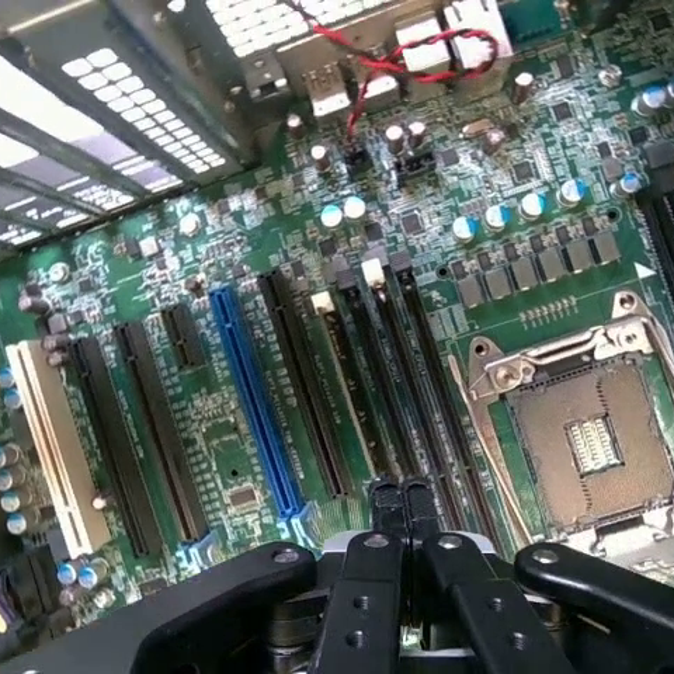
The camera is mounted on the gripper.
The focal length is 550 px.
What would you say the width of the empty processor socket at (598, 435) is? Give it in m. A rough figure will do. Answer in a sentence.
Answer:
From the image, the width of the empty processor socket at (598, 435) is estimated at 0.05 m.
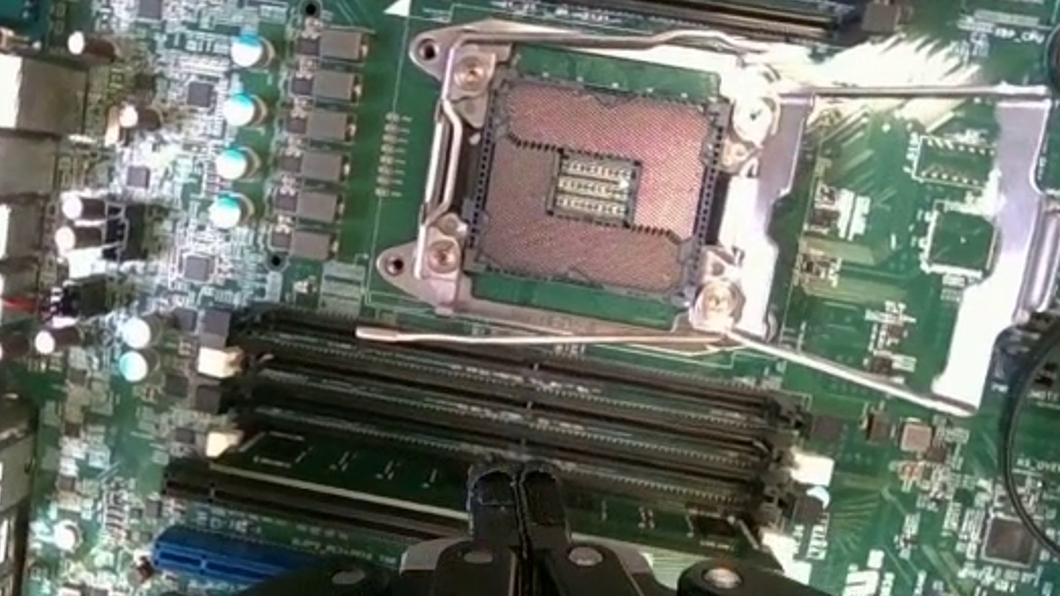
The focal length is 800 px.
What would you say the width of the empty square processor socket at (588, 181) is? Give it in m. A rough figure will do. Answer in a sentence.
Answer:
From the image, the width of the empty square processor socket at (588, 181) is estimated at 0.06 m.
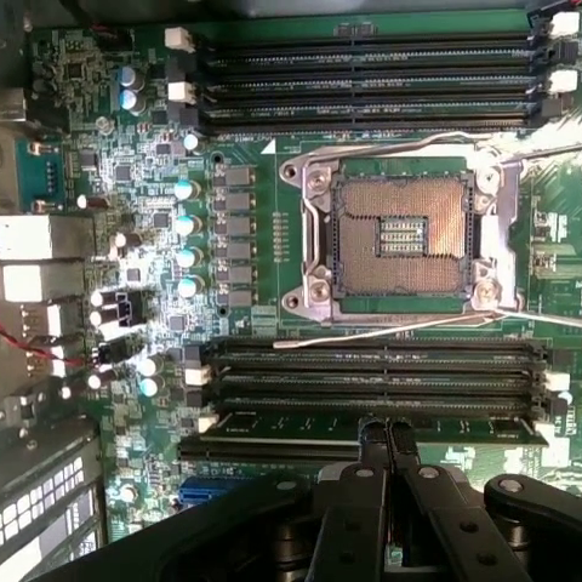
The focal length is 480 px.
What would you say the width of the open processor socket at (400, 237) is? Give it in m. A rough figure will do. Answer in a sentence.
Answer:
From the image, the width of the open processor socket at (400, 237) is estimated at 0.06 m.
